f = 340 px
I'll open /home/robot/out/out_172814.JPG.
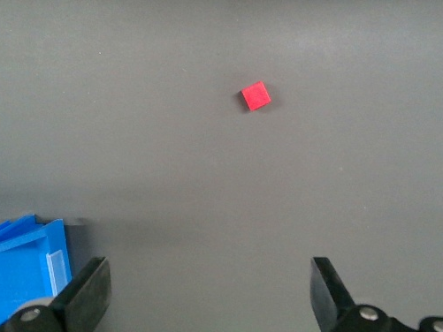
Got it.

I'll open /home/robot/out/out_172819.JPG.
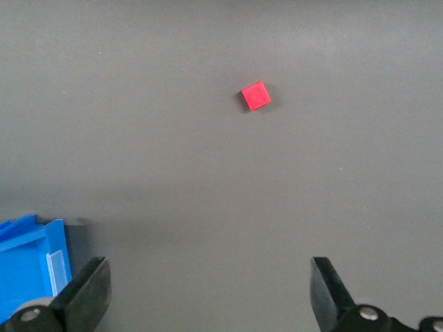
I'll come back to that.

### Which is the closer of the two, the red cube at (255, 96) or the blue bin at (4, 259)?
The red cube.

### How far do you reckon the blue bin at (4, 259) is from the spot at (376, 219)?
68.6 cm.

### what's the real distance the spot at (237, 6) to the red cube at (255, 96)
15.0 cm.

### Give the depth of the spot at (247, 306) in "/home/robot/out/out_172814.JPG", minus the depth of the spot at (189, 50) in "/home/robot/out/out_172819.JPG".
10.6 cm.

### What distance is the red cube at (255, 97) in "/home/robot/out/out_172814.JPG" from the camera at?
53.6 cm.

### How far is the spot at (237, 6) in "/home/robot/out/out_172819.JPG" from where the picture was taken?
53.6 cm.

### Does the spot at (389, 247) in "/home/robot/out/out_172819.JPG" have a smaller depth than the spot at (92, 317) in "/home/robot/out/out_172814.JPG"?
No.

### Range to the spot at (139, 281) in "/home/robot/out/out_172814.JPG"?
65.7 cm.

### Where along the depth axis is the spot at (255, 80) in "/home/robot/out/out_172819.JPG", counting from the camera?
56.2 cm.

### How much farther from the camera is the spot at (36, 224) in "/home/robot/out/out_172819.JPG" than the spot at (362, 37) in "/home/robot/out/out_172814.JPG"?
8.6 cm.

